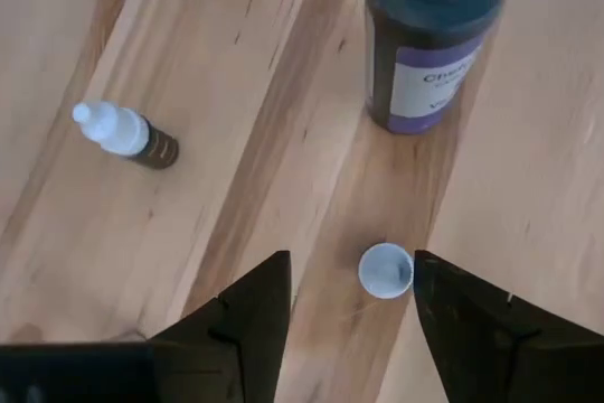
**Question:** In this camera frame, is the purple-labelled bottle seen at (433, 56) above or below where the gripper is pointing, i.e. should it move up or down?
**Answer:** up

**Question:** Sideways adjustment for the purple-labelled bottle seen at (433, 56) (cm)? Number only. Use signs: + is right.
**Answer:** +1.8

